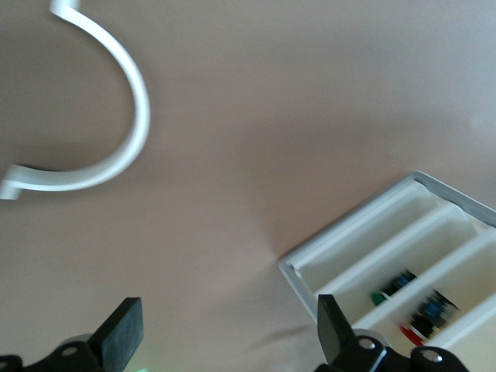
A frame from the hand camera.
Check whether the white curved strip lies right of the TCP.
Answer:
No
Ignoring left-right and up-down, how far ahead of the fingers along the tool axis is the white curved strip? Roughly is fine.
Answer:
11 centimeters
